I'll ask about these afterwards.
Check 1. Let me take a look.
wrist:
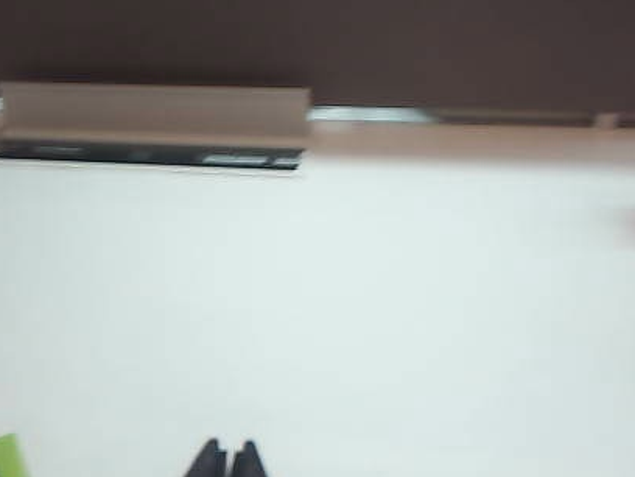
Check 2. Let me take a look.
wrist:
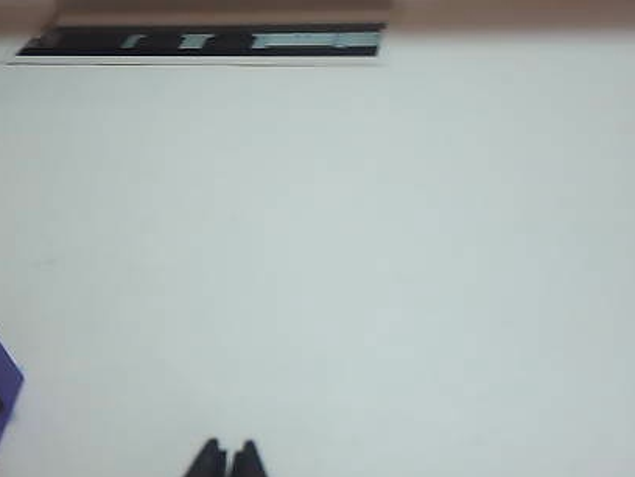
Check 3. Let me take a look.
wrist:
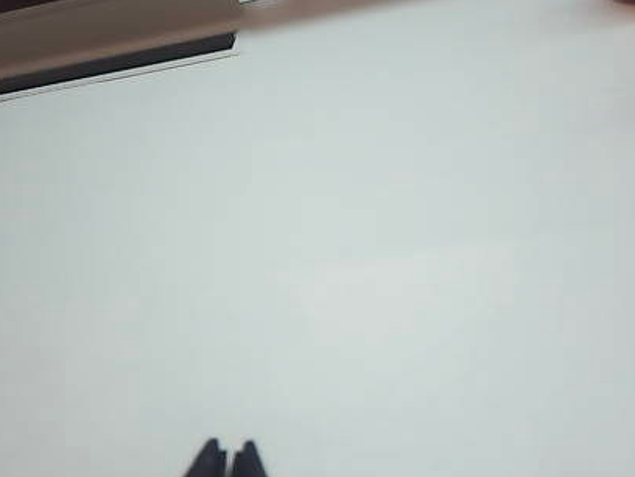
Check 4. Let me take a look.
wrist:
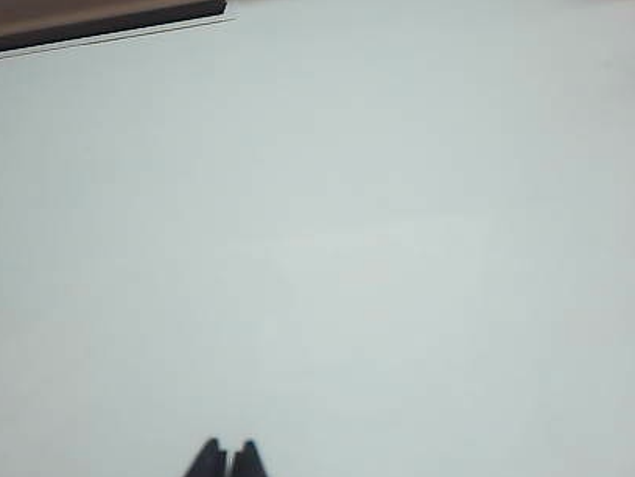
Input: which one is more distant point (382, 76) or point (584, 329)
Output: point (382, 76)
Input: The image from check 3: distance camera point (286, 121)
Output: 19.8 inches
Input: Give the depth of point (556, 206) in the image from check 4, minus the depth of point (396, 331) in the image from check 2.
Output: -2.6 inches
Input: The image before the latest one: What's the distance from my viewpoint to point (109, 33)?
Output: 28.8 inches
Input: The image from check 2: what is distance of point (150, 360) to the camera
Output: 16.2 inches
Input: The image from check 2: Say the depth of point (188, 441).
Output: 14.6 inches
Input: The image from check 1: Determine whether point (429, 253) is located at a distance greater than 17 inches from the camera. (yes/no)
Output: yes
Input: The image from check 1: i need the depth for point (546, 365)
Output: 17.8 inches
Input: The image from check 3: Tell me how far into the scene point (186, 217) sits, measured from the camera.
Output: 16.8 inches
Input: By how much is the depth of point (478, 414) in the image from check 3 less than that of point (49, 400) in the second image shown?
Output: 5.1 inches
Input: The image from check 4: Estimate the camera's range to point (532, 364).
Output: 10.6 inches
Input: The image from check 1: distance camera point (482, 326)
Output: 19.1 inches
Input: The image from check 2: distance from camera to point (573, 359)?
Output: 14.9 inches
